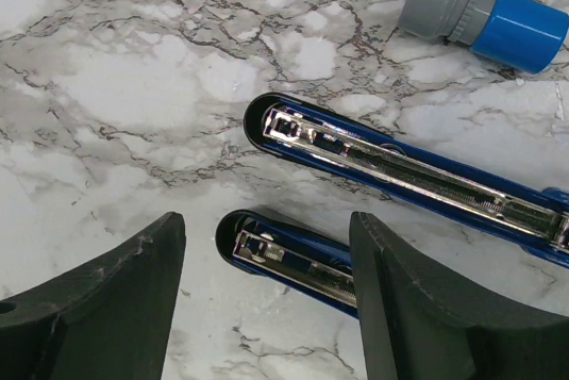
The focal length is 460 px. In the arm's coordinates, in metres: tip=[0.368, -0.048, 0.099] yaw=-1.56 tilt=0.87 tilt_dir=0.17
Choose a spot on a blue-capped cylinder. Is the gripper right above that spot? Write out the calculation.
Blue-capped cylinder: at (511, 28)
Spot straight below the gripper: (306, 198)
Gap right in the picture ≈ 0.089 m
Gap up in the picture ≈ 0.073 m
Picture right, in the arm's axes = (cos(yaw), sin(yaw)) = (cos(-1.56), sin(-1.56)) = (0.011, -1.000)
Picture up, in the arm's axes = (-sin(yaw), cos(yaw)) = (1.000, 0.011)
Move = gap right × picture right + gap up × picture up = 0.089 × (0.011, -1.000) + 0.073 × (1.000, 0.011) = (0.074, -0.088) m
New position = tip + move = (0.368, -0.048) + (0.074, -0.088) = (0.442, -0.136) m
Length of the move = √(0.074² + (-0.088)²) = 0.115 m
Lined up (within 0.02 m)? 0.115 ≥ 0.02, so no
